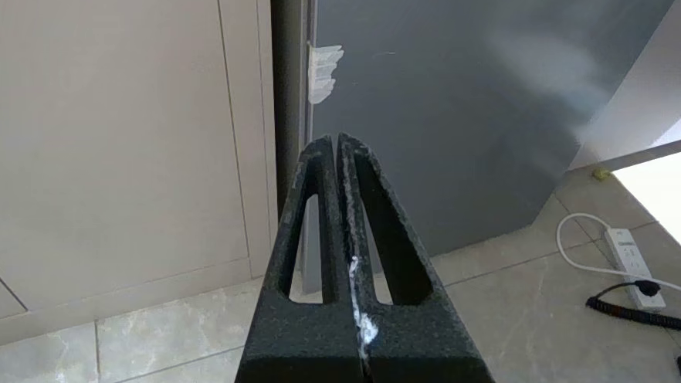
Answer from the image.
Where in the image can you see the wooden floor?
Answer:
not in the image
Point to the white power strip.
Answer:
628,255
